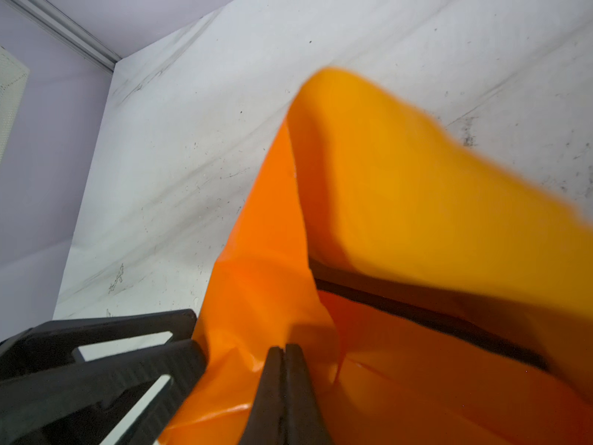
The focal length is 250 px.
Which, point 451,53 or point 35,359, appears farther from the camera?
point 451,53

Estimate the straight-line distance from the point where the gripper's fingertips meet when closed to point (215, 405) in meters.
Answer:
0.04

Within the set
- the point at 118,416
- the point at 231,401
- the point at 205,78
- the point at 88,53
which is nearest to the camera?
the point at 231,401

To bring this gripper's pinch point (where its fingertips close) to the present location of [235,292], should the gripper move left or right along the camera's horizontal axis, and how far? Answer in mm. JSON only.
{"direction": "left", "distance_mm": 21}

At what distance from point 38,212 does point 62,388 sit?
535 mm

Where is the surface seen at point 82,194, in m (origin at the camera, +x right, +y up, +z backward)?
(-0.437, 0.053, -0.486)

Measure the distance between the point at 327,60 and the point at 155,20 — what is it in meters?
0.38

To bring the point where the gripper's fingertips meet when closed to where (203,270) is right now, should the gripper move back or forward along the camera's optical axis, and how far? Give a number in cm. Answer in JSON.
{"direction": "forward", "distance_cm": 19.9}

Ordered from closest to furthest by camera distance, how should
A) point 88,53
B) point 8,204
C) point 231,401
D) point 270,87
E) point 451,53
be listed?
point 231,401 → point 451,53 → point 270,87 → point 8,204 → point 88,53

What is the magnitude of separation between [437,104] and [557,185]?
0.10 m

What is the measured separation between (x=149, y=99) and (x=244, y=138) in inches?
9.86

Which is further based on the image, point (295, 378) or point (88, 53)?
point (88, 53)

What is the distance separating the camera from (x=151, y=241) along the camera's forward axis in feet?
1.14

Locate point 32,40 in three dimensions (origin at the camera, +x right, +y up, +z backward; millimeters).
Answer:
(-481, 310, -419)

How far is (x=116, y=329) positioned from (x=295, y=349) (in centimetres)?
10.5

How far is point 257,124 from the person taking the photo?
0.30 m

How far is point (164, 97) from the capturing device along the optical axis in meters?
0.40

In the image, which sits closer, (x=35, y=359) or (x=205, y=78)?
(x=35, y=359)

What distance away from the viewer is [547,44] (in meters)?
0.19

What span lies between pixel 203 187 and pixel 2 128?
0.29 metres

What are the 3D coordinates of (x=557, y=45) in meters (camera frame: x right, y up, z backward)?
(0.190, 0.121, -0.191)

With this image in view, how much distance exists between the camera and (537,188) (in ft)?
0.56

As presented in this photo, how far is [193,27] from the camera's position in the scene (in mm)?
405

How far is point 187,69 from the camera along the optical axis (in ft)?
1.27

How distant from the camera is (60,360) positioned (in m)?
0.12

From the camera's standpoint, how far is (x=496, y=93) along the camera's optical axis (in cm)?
20.1

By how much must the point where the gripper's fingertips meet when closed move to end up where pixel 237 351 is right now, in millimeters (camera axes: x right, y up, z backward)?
(-19, -4, -13)
